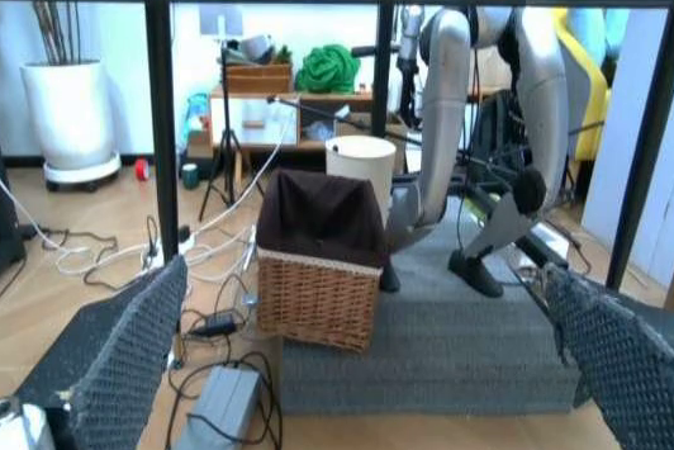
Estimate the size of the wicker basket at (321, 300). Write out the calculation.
Actual size ~ 27.6 cm
Edges: (260, 290), (373, 310)
Size in pixels = sqrt((373 - 260)**2 + (310 - 290)**2) = 115 px
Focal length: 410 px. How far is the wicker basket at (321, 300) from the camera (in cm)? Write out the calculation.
Distance from the camera = focal length * actual size / size in pixels = 410 * 27.6 / 115 = 98.4 cm
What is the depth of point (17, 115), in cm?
239.9
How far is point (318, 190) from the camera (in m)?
1.302
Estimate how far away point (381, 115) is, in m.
1.847
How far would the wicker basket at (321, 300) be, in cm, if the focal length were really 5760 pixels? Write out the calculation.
Distance from the camera = focal length * actual size / size in pixels = 5760 * 27.6 / 115 = 1382.4 cm
